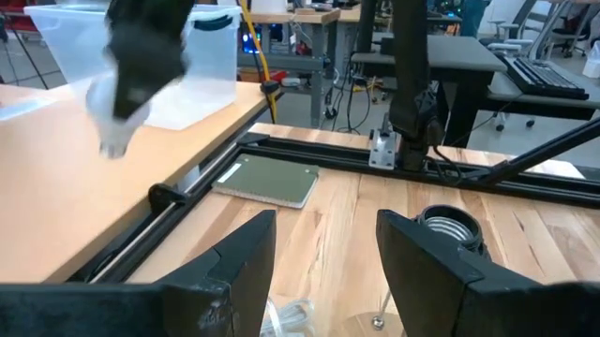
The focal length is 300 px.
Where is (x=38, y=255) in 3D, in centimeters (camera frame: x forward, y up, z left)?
(40.5, -11.3, 35.5)

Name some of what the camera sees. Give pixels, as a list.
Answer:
- empty threaded socket (450, 225)

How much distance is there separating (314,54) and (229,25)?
1.812 m

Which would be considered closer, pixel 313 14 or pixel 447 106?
pixel 447 106

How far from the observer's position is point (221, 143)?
0.743 meters

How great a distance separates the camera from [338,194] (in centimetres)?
56.0

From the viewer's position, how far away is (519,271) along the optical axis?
41.2cm

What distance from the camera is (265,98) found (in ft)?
3.203

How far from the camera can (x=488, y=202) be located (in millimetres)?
544

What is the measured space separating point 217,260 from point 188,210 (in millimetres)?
473

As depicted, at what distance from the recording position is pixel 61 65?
0.768m

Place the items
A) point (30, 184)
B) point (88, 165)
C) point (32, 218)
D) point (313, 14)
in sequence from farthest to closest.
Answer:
point (313, 14)
point (88, 165)
point (30, 184)
point (32, 218)

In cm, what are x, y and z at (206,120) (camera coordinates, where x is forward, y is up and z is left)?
(80.7, 13.6, 25.4)

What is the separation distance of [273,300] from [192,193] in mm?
246

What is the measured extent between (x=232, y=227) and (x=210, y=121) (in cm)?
41.3

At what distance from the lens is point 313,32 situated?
2433 millimetres

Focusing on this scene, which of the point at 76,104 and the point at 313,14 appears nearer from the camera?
the point at 76,104

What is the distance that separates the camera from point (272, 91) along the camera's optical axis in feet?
3.235
